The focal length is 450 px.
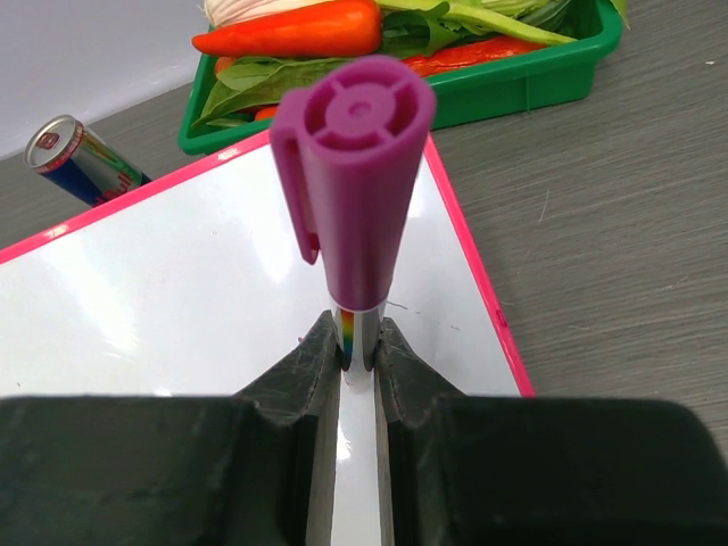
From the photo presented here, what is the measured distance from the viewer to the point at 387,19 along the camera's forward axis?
0.353 metres

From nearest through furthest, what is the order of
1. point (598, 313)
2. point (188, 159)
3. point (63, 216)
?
point (598, 313), point (188, 159), point (63, 216)

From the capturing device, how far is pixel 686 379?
25.2 centimetres

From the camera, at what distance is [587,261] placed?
11.74 inches

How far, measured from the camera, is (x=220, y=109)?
15.98 inches

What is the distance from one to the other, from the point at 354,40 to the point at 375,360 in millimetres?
310

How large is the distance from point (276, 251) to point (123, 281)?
6.9 centimetres

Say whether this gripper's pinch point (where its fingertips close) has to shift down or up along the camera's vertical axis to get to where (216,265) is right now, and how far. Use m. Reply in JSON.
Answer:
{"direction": "up", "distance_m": 0.021}

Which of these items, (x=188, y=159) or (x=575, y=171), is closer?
(x=575, y=171)

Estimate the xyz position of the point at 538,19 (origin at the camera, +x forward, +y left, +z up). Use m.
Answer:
(0.336, -0.132, 0.193)

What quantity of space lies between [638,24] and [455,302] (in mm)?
342

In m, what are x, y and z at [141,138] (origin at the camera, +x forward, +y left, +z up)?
(0.537, 0.272, 0.163)

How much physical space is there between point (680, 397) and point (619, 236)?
107 millimetres

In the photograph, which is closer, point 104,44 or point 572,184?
point 572,184

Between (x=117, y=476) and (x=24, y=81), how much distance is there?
739mm

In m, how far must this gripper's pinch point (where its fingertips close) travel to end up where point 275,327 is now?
0.055

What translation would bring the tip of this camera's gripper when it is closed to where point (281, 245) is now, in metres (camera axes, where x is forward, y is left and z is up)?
(0.039, 0.033, 0.029)

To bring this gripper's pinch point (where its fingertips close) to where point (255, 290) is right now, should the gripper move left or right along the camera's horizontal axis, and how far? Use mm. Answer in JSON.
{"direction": "left", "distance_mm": 44}

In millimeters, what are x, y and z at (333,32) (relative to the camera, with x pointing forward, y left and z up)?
(351, 25, 190)

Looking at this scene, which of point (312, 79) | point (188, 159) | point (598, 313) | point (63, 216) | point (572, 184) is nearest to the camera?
point (598, 313)

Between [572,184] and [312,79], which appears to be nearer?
[572,184]

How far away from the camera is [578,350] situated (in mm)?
277

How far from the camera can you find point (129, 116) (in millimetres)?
569

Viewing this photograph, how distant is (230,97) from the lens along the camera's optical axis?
392 millimetres

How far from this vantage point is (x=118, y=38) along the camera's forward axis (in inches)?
21.03

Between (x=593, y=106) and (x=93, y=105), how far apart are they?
2.046 ft

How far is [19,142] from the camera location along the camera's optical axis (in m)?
0.656
